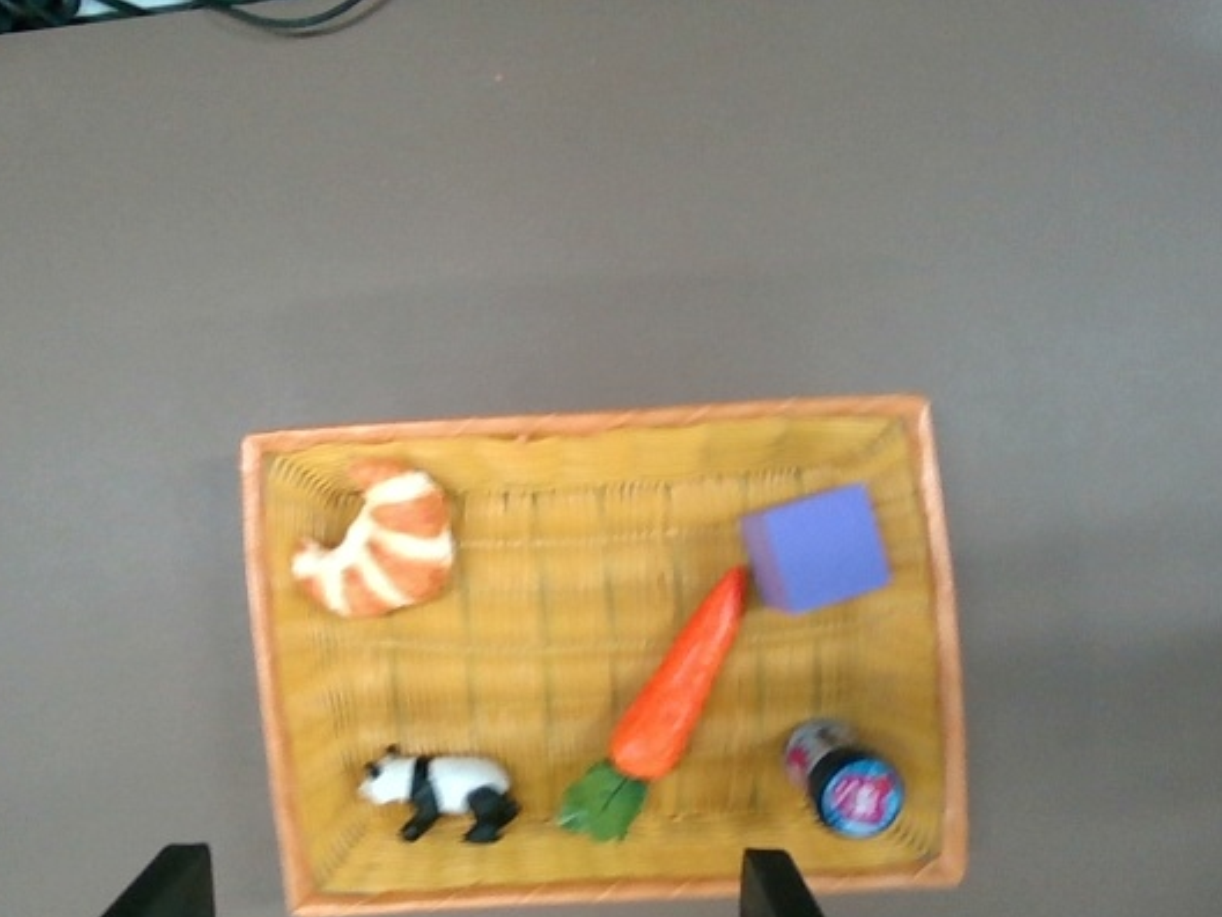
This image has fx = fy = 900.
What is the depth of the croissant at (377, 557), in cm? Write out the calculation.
Physical size ~ 9.8 cm
Edges: (341, 614), (429, 478)
Size in the image = sqrt((429 - 341)**2 + (614 - 478)**2) = 162 px
Distance from the camera = focal length * physical size / size in the image = 900 * 9.8 / 162 = 54.4 cm
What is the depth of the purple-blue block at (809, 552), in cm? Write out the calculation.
Physical size ~ 7.5 cm
Edges: (752, 569), (879, 533)
Size in the image = sqrt((879 - 752)**2 + (569 - 533)**2) = 132 px
Distance from the camera = focal length * physical size / size in the image = 900 * 7.5 / 132 = 51.1 cm
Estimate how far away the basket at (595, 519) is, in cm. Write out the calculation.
Physical size ~ 40.1 cm
Edges: (259, 674), (957, 638)
Size in the image = sqrt((957 - 259)**2 + (674 - 638)**2) = 699 px
Distance from the camera = focal length * physical size / size in the image = 900 * 40.1 / 699 = 51.6 cm
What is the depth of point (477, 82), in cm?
56.9
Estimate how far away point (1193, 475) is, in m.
0.569
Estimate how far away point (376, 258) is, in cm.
57.3
